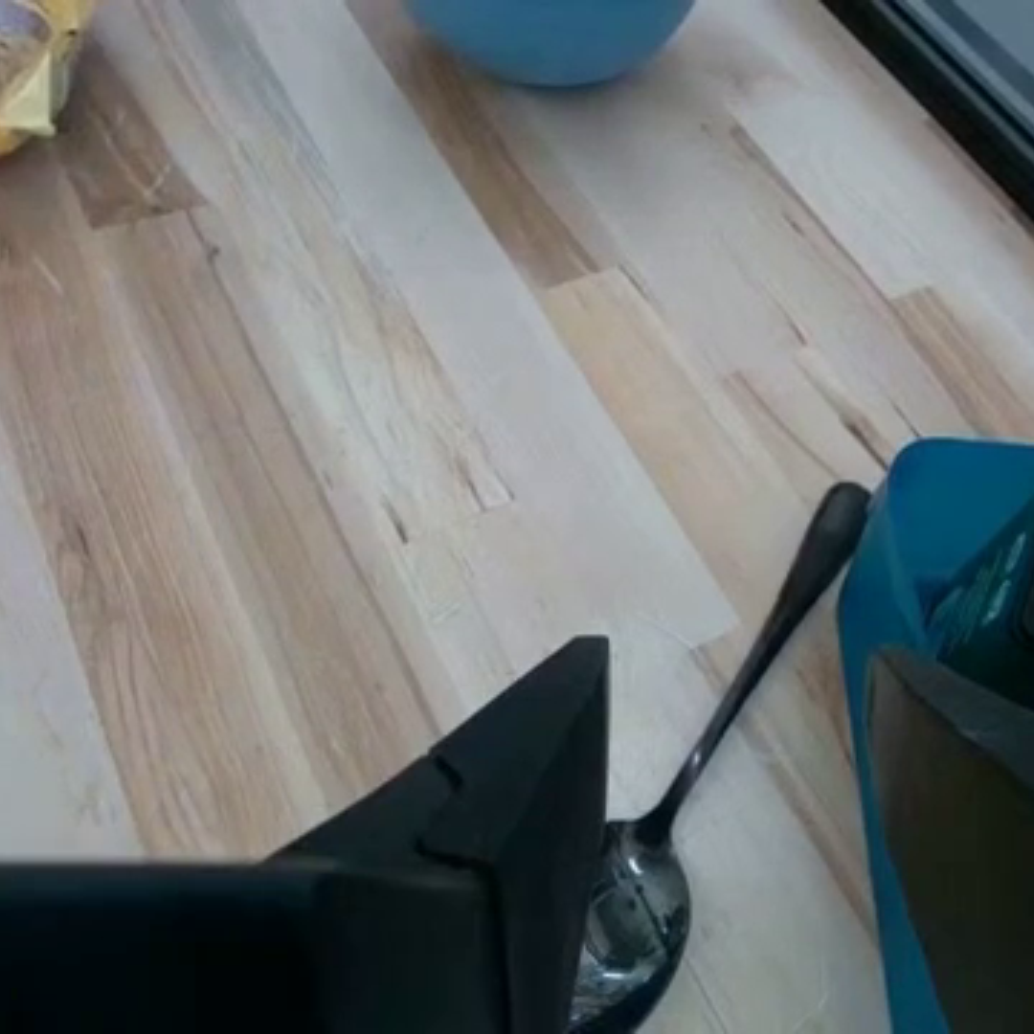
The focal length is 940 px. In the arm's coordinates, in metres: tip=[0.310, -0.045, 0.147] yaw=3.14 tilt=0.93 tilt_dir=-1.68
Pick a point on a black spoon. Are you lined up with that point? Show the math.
Black spoon: at (639, 920)
Spot straight below the gripper: (612, 902)
Offset right in the picture: about 0.007 m
Offset up in the picture: about -0.003 m
Picture right, in the arm's axes = (cos(yaw), sin(yaw)) = (cos(3.14), sin(3.14)) = (-1.000, 0.002)
Picture up, in the arm's axes = (-sin(yaw), cos(yaw)) = (-0.002, -1.000)
Move = offset right * picture right + offset up * picture up = 0.007 * (-1.000, 0.002) + (-0.003) * (-0.002, -1.000) = (-0.007, 0.003) m
Goal = tip + move = (0.310, -0.045) + (-0.007, 0.003) = (0.303, -0.042) m
Length of the move = sqrt((-0.007)^2 + 0.003^2) = 0.008 m
Lined up (within 0.02 m)? 0.008 < 0.02, so yes
